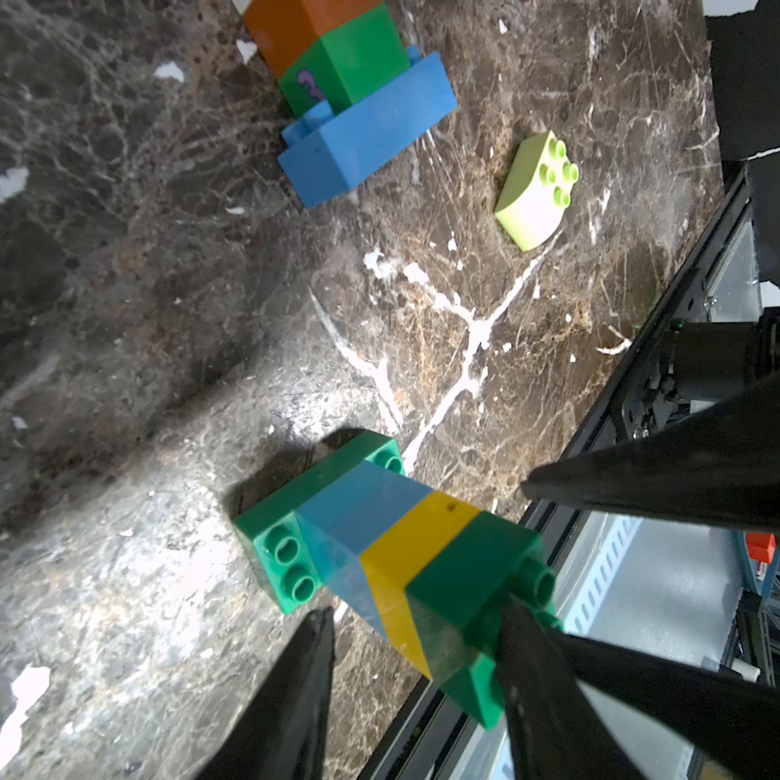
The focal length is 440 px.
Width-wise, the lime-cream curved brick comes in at 4 cm.
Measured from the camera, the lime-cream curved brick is 23 cm away.
